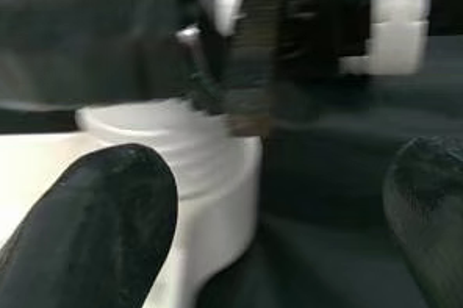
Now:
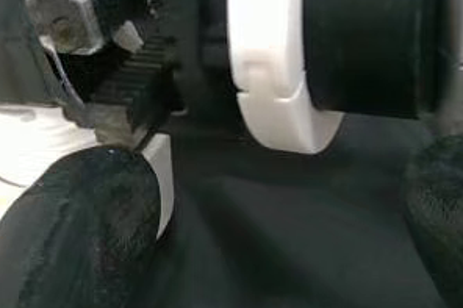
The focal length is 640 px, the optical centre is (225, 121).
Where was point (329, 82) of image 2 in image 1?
moved
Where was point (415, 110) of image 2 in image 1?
moved
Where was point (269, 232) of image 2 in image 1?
[330, 280]
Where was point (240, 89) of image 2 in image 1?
moved
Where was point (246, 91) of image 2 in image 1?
moved
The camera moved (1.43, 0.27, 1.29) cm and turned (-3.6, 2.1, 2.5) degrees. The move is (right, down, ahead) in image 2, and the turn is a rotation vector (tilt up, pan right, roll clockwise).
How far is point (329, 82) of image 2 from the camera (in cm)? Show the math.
In image 1: it moved, so can't triangulate
Depth ≈ 10.1 cm
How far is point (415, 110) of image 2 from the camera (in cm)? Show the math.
In image 1: it moved, so can't triangulate
Depth ≈ 10.0 cm
